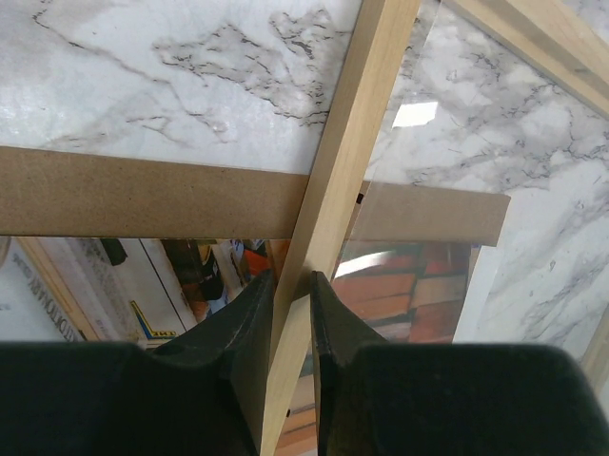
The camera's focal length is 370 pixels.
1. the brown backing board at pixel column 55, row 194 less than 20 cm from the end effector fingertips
yes
